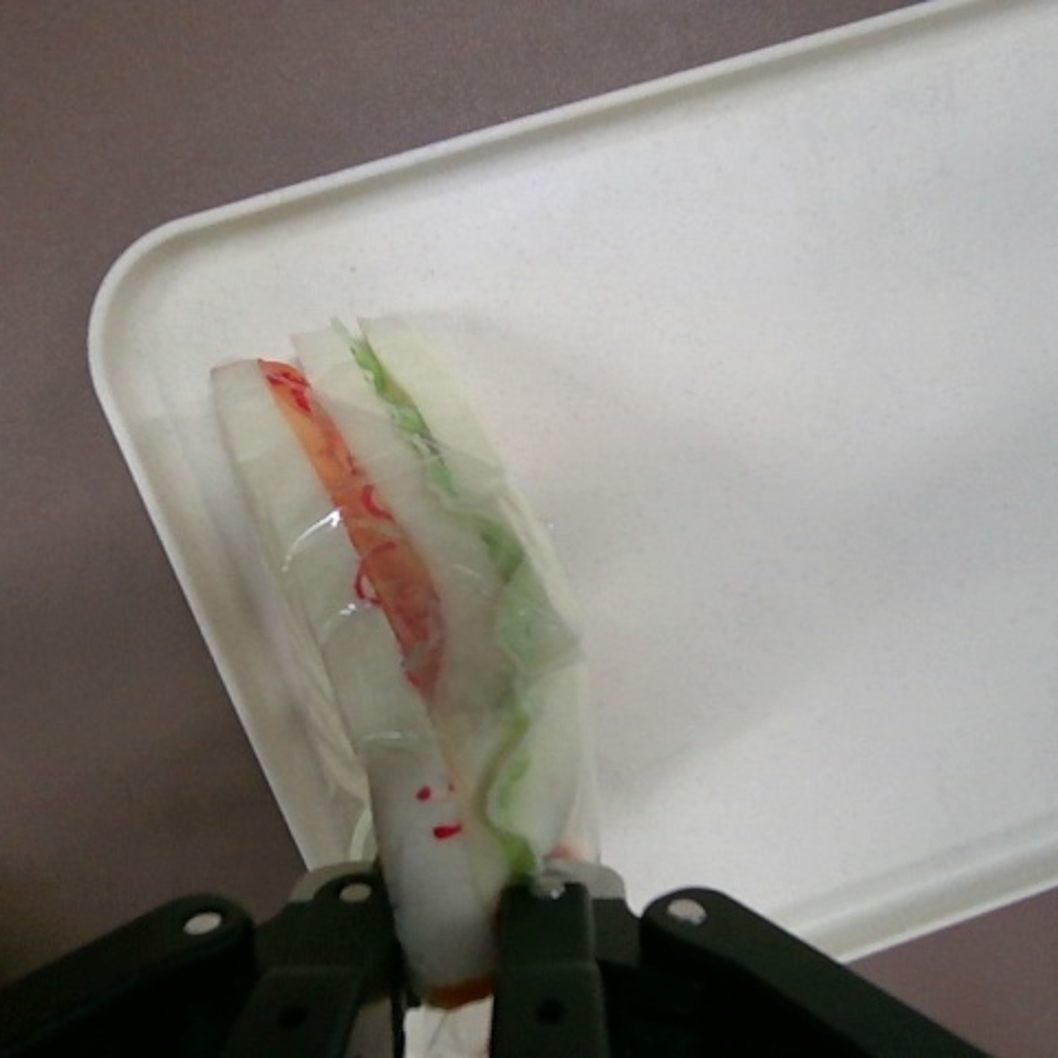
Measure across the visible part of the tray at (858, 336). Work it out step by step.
Actual span ≈ 27.0 cm
Opposite edges: (653, 84), (899, 938)
Apparent span = √((899 - 653)² + (938 - 84)²) = 889 px
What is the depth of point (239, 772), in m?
0.25
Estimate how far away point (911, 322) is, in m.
0.24
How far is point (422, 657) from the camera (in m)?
0.14
